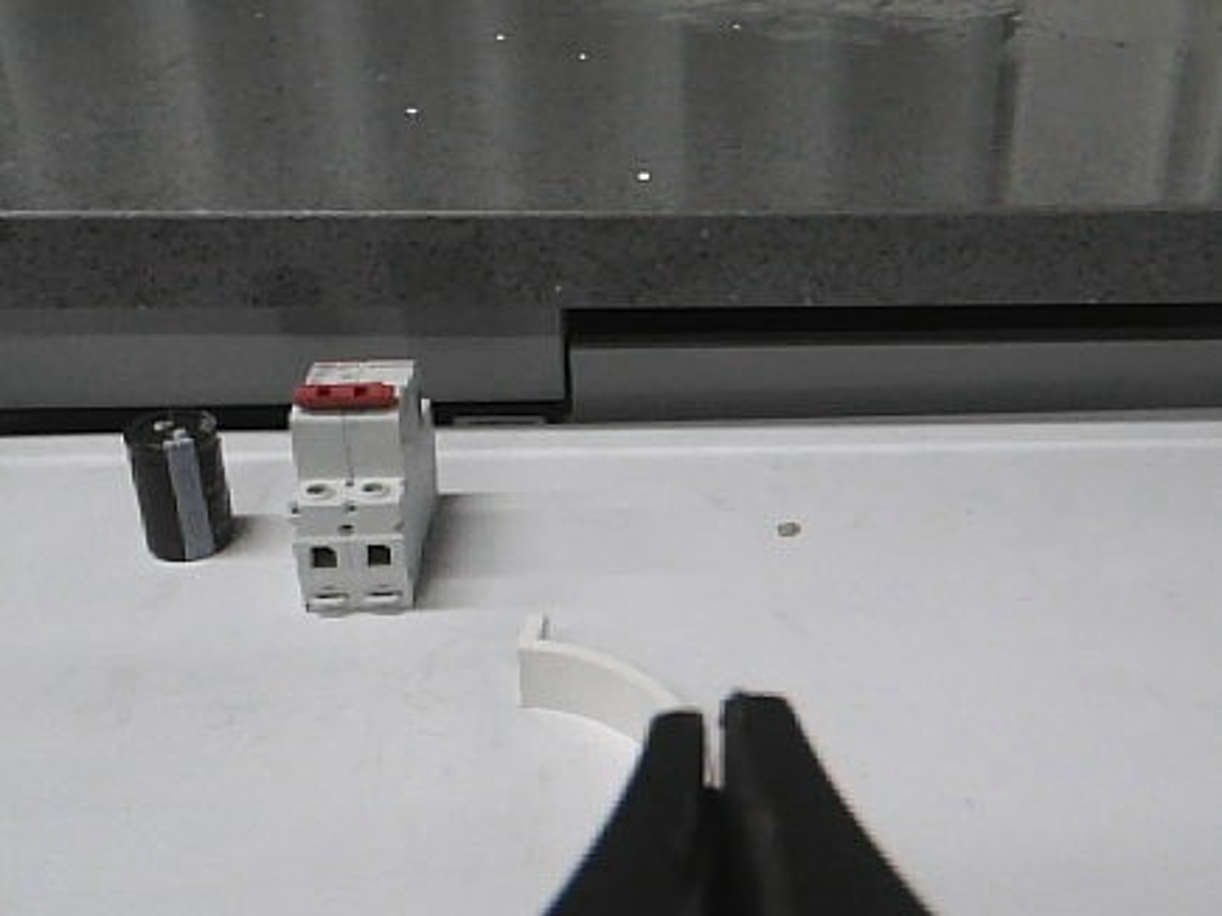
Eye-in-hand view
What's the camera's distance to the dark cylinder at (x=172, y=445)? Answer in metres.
0.465 metres.
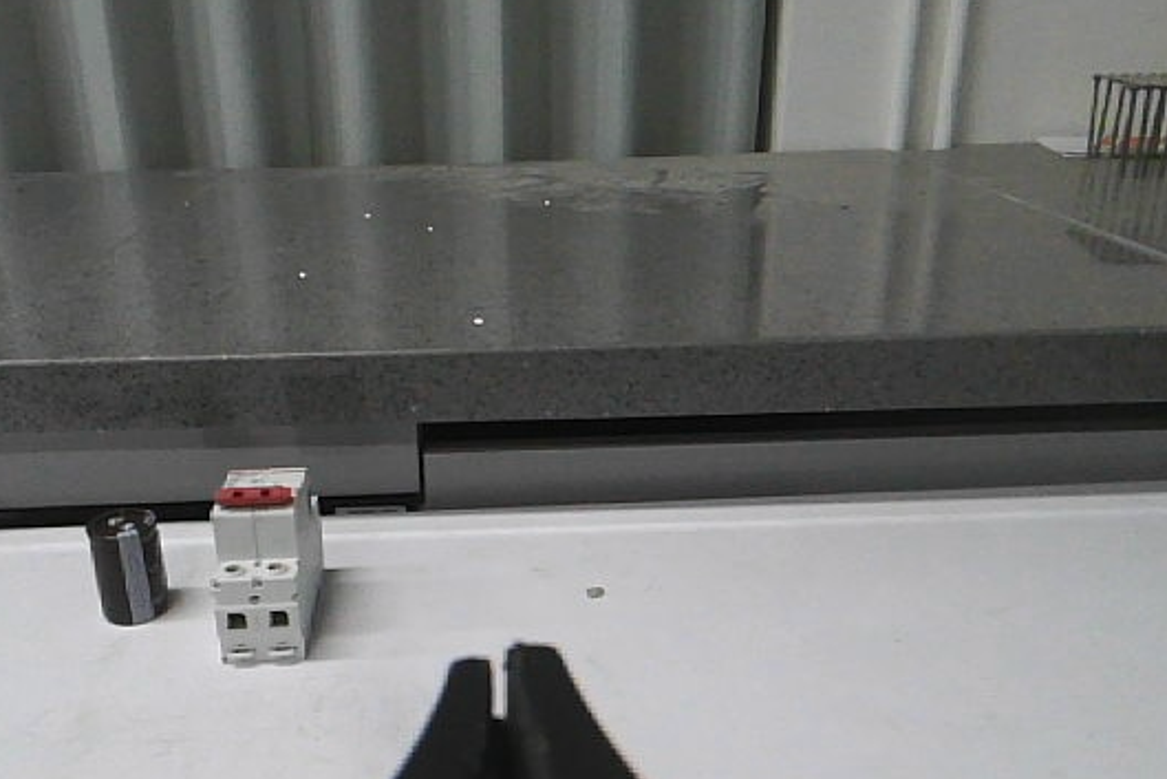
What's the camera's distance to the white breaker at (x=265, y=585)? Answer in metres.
0.444 metres.
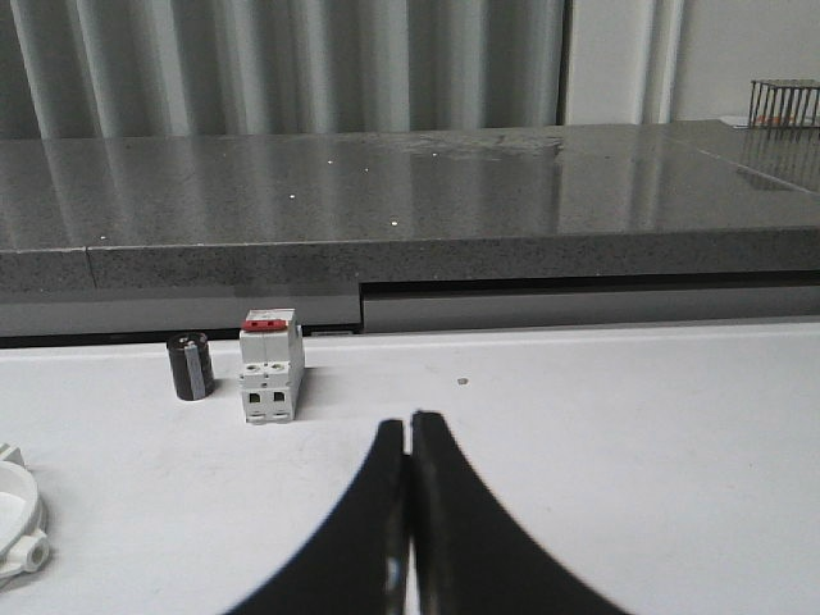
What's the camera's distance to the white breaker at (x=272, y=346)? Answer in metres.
0.450 metres.
